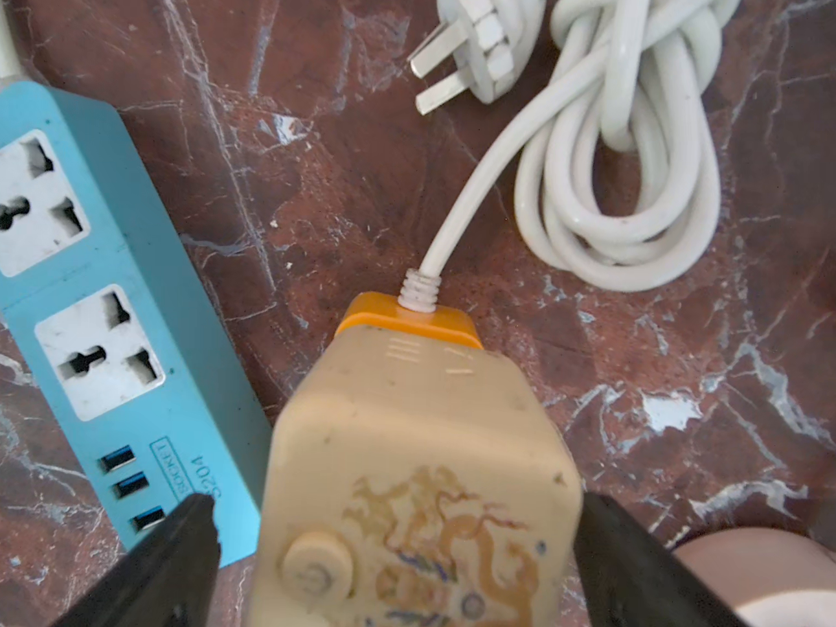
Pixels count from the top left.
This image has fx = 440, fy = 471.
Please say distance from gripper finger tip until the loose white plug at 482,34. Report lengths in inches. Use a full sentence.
The straight-line distance between the gripper tips and the loose white plug at 482,34 is 4.6 inches.
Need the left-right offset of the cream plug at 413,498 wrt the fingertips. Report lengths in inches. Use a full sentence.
Lining my fingers up with the cream plug at 413,498 takes a sideways move of 0.1 inches right.
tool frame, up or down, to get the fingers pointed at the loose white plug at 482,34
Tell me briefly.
It's up in the gripper's frame.
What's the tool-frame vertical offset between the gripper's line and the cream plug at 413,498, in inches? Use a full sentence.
Looking through the wrist camera, the vertical separation between the gripper's forward line and the cream plug at 413,498 is 0.8 inches up.
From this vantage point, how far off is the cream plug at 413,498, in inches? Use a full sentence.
The camera is separated from the cream plug at 413,498 by 3.0 inches.
